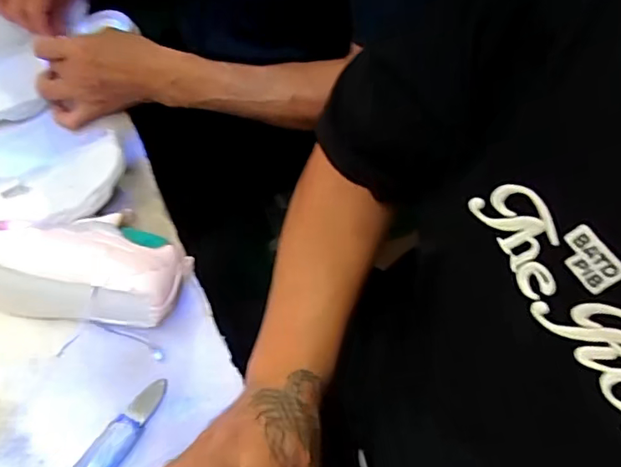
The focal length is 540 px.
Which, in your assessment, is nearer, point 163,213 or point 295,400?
point 295,400

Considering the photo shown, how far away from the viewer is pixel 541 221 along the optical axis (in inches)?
11.12

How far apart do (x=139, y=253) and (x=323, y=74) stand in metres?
0.267

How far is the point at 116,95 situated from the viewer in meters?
0.567

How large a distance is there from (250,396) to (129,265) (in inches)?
5.92

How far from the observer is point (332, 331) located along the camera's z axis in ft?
1.389

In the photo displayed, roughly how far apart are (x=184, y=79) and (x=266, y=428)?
366 millimetres

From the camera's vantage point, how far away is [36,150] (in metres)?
0.571

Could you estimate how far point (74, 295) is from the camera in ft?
1.457

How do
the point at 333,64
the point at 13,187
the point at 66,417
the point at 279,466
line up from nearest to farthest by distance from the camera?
the point at 279,466
the point at 66,417
the point at 13,187
the point at 333,64

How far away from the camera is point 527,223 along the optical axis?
29.0 centimetres

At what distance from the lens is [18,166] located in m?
0.561

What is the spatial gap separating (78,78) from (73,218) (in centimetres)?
16.7

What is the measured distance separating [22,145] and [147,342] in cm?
28.0

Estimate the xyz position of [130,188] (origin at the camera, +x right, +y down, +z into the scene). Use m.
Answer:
(-0.192, -0.048, 0.558)

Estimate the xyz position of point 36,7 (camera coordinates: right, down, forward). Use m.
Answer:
(-0.304, -0.250, 0.568)

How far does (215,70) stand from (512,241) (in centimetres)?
38.1

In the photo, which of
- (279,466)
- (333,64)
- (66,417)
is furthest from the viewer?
(333,64)

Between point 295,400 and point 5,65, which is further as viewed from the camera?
point 5,65

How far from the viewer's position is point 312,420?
40.2cm

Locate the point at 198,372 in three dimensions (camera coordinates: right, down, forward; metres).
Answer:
(-0.100, 0.123, 0.470)

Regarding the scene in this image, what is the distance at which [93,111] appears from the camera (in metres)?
0.578
